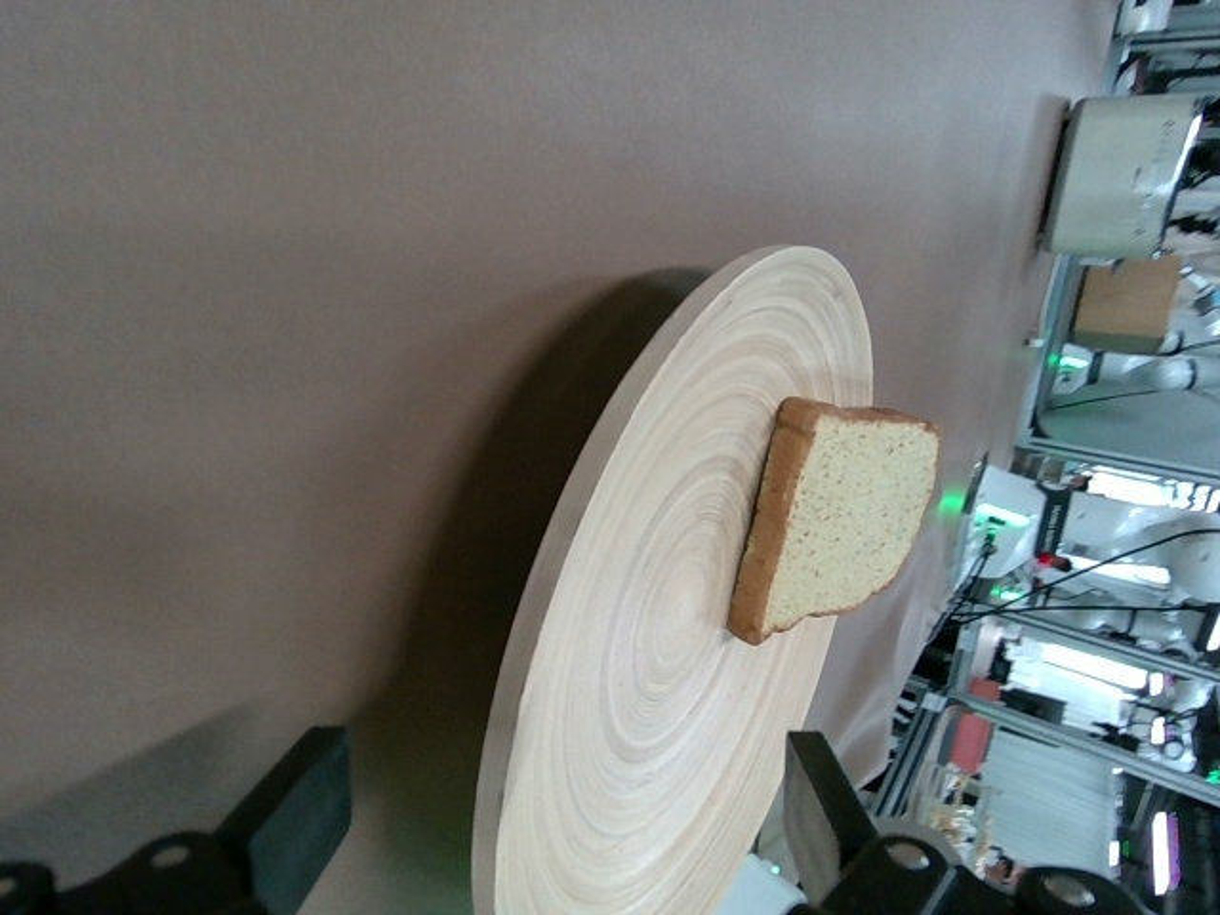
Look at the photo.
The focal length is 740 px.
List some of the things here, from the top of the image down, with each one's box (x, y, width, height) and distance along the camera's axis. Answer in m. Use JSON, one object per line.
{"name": "round wooden board", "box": [473, 248, 398, 667], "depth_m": 0.292}
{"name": "bread slice", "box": [728, 398, 212, 246], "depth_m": 0.352}

